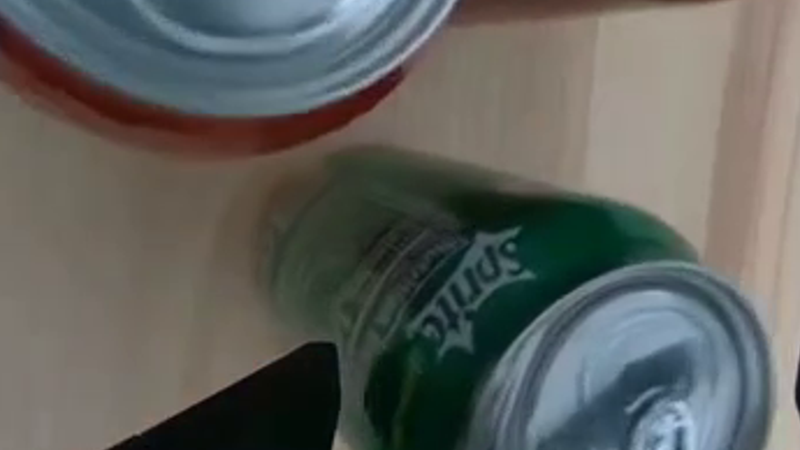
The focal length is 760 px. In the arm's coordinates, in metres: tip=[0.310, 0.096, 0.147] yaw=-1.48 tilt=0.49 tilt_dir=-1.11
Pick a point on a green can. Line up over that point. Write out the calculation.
Green can: at (536, 407)
Going straight down, the gripper lands at: (580, 365)
Offset right in the picture: about -0.012 m
Offset up in the picture: about 0.000 m
Picture right, in the arm's axes = (cos(yaw), sin(yaw)) = (cos(-1.48), sin(-1.48)) = (0.091, -0.996)
Picture up, in the arm's axes = (-sin(yaw), cos(yaw)) = (0.996, 0.091)
Move = offset right * picture right + offset up * picture up = -0.012 * (0.091, -0.996) + 0.000 * (0.996, 0.091) = (-0.001, 0.012) m
Target = tip + move = (0.310, 0.096) + (-0.001, 0.012) = (0.309, 0.108) m
Distance to move = sqrt((-0.001)^2 + 0.012^2) = 0.012 m
Already lined up (within 0.02 m)? 0.012 < 0.02, so yes
